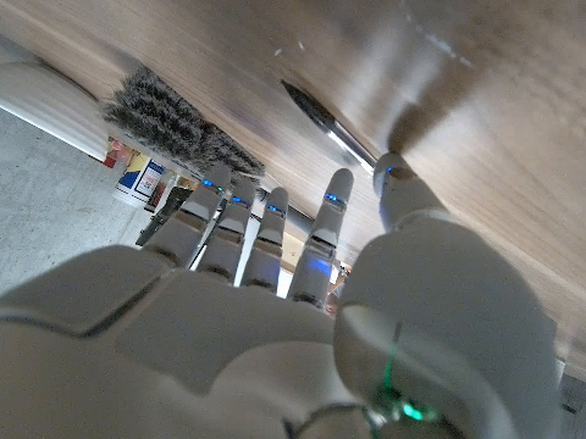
Query: Give the depth of the spot at (15,224) relative to the camera. (Unit: millimeters) Number only.
Result: 856
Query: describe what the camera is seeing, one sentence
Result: A pale robotic hand with small lights reaches over a wood-grain surface, near a slim dark-tipped tool with a silver band and a brush with thick grey bristles.
Query: Any idea how far the spot at (300,193) is from the brush bristles at (173,117) in millimeters? Number only.
Result: 141
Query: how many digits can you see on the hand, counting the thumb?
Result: There are five digits, counting the thumb.
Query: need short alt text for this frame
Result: Robot hand beside a dark-tipped tool and a grey-bristled brush on a wooden surface.
Query: Does the brush bristles at (173,117) appear deeper in the image than the spot at (300,193)?
Result: nope
Query: Between the spot at (57,26) and the spot at (326,46), how far is it in millimeters? Number only.
Result: 230
